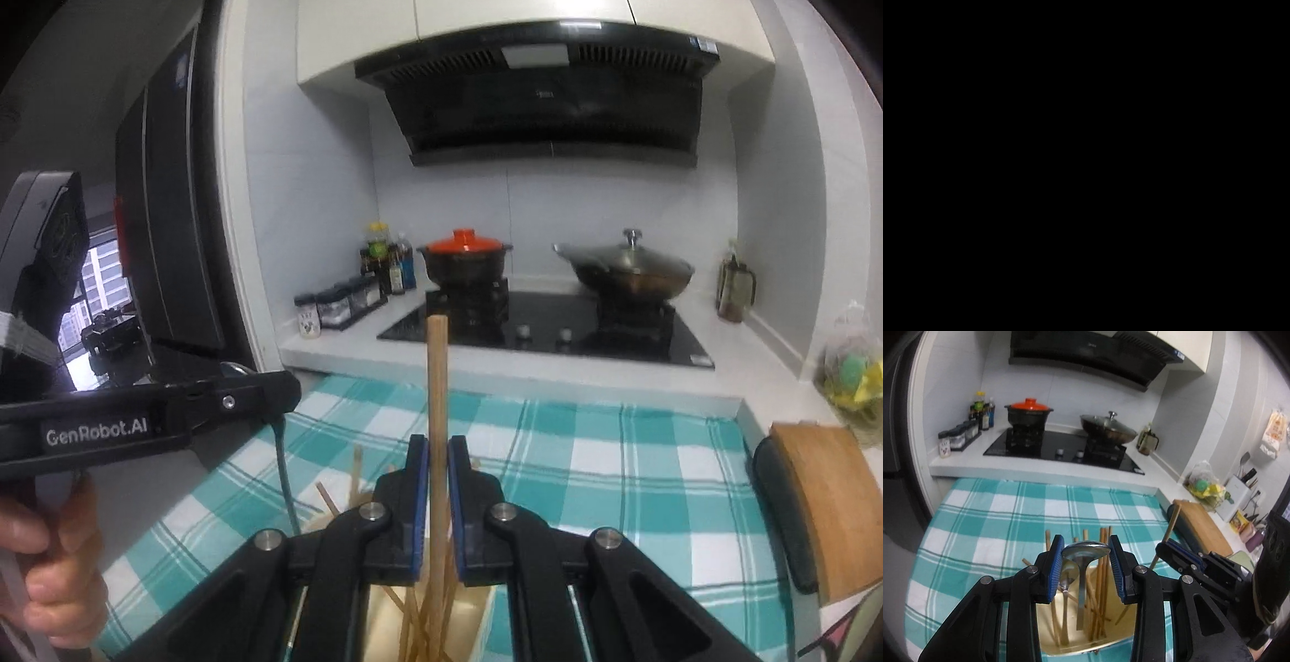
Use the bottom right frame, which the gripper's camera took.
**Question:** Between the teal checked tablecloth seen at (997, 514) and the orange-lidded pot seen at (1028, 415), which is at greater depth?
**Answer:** orange-lidded pot

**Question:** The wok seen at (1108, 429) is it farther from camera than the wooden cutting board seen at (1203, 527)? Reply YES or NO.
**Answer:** YES

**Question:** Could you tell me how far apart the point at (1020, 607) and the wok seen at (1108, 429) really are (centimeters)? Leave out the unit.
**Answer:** 69.9

